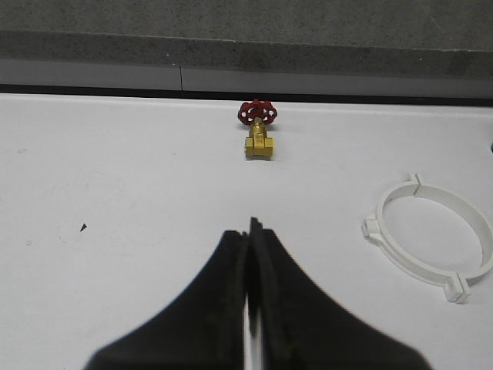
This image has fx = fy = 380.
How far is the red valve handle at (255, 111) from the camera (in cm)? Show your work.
True size ≈ 5.1 cm
Endpoints: (238, 112), (276, 111)
Apparent size = √((276 - 238)² + (112 - 111)²) = 38 px
Distance = focal length × true size / apparent size = 380 × 5.1 / 38 = 51.0 cm
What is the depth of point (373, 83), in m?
0.56
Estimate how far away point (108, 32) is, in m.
0.48
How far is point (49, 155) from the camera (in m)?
0.46
